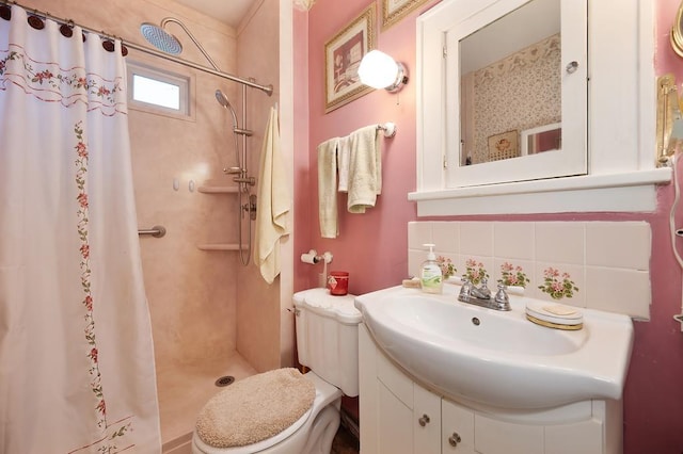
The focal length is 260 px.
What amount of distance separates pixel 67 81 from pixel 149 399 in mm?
1354

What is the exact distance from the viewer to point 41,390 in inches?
38.0

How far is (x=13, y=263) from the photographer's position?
35.7 inches

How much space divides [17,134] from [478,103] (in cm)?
162

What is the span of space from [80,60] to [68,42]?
3.7 inches

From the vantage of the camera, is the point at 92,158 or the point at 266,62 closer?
the point at 92,158

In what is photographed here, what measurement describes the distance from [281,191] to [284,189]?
2cm

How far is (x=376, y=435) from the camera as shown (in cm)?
77

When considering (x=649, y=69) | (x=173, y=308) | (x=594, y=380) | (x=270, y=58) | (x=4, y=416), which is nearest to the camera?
(x=594, y=380)

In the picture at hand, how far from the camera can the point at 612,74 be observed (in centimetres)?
63

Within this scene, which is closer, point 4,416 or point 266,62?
point 4,416

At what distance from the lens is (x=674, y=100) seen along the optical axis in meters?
0.56

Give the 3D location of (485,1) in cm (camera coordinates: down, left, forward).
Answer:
(-74, -47, 85)

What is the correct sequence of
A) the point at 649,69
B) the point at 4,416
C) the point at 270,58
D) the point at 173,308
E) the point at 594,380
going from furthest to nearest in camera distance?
the point at 173,308, the point at 270,58, the point at 4,416, the point at 649,69, the point at 594,380

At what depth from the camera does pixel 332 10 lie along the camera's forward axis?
141 cm

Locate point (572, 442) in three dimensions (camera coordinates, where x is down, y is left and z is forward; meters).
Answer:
(0.35, -0.38, 0.42)

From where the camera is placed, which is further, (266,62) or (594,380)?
(266,62)

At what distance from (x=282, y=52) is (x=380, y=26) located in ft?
1.93

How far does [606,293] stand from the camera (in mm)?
634

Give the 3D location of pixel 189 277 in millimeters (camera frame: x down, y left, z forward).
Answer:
(366, 1097, 1871)

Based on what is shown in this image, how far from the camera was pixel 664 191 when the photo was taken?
569 millimetres

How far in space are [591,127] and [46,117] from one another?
179 centimetres

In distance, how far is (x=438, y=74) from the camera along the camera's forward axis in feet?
3.18
